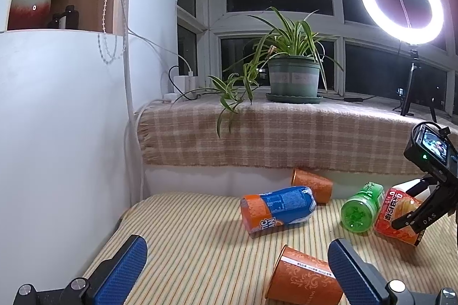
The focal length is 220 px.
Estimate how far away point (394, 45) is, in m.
0.828
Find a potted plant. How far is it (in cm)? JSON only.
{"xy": [288, 49], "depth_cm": 43.9}
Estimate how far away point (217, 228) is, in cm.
37.4
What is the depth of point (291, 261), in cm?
21.7
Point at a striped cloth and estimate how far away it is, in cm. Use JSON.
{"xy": [330, 135], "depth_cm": 41.2}
